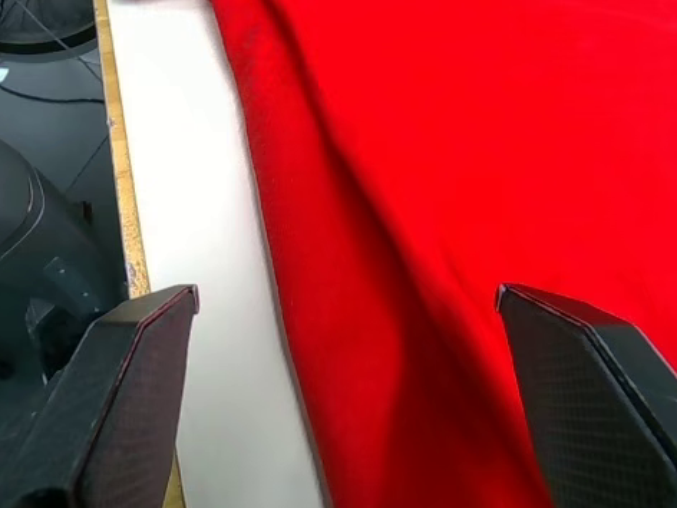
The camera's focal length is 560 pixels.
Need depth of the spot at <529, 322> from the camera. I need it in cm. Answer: 9.1 centimetres.
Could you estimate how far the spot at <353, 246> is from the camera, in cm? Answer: 14.9 centimetres.
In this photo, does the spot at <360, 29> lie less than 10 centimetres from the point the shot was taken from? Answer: No.
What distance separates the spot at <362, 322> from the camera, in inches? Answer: 5.4 inches.
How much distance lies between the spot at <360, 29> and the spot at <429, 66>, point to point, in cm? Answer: 2.9 centimetres.
